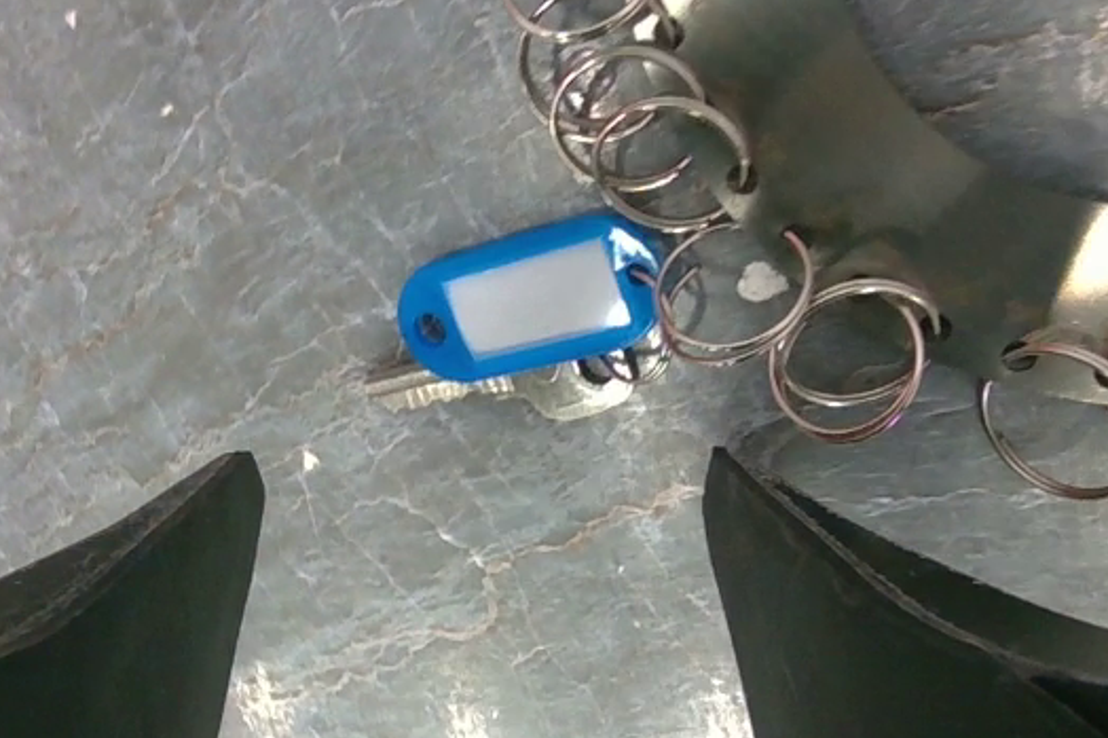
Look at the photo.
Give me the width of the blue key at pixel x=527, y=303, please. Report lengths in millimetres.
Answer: 22 millimetres.
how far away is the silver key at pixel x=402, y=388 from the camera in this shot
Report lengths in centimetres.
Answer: 17.2 centimetres.
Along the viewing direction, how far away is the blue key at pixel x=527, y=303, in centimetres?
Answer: 14.9 centimetres.
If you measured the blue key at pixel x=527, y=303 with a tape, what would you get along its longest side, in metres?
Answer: 0.046 metres.
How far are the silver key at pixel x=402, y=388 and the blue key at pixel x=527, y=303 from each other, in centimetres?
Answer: 3.5 centimetres.
